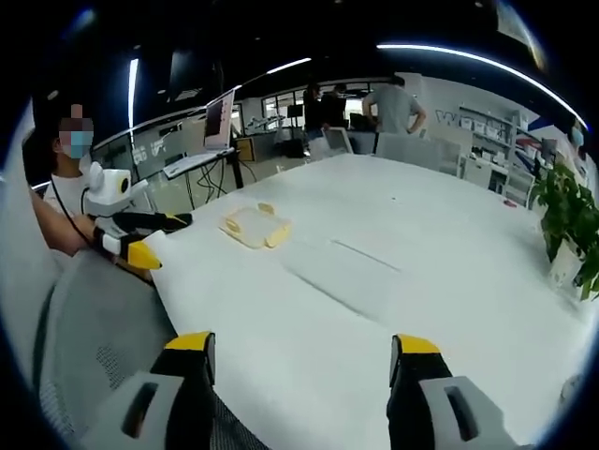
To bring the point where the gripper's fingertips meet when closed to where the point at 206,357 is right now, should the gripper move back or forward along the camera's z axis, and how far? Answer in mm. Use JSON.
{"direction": "back", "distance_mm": 53}

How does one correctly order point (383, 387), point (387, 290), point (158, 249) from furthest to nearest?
point (158, 249) > point (387, 290) > point (383, 387)

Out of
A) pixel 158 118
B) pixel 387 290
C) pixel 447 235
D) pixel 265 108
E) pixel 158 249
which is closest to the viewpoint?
pixel 387 290

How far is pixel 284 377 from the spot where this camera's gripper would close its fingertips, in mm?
108

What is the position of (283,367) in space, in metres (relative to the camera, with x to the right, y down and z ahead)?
(-0.020, 0.141, 0.185)

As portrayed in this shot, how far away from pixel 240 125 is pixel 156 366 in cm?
557.2

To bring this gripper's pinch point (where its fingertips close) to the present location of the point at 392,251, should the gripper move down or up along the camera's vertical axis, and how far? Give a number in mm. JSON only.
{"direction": "up", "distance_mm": 34}

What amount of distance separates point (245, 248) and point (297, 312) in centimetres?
18.1

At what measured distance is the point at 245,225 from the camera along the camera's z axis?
445 mm

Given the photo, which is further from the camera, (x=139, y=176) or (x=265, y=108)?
(x=265, y=108)

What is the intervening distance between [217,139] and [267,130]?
417.6cm

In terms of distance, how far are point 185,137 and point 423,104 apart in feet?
18.371

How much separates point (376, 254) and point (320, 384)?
0.234 metres

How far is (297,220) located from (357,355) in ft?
1.050

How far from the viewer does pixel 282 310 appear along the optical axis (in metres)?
0.252

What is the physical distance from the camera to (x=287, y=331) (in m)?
0.224

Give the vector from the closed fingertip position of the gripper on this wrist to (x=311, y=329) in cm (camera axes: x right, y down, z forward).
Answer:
(0.1, 5.5, 9.6)

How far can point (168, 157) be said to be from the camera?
373.6cm

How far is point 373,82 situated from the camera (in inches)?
125.96

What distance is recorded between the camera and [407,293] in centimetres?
24.8

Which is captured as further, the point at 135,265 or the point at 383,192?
the point at 383,192

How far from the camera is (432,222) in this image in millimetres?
395

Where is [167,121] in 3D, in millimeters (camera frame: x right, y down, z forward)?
(-3424, -3021, 3490)

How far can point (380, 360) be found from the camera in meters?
0.177

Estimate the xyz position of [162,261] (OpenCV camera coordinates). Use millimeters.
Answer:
(-311, 48, 362)

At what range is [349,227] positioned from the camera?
405mm

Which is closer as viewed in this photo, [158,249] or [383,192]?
[158,249]
